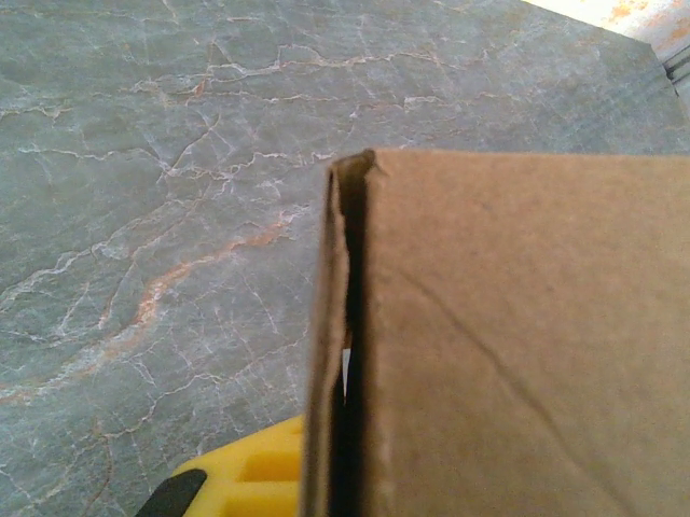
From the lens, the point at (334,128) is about 259 mm away.
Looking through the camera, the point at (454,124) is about 314 mm away.
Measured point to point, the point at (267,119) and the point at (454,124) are 148 mm apart.
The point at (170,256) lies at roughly 188 mm from the camera.
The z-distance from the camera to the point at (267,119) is 238 mm.
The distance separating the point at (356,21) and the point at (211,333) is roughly 247 mm.
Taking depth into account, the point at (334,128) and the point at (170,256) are 128 mm apart.
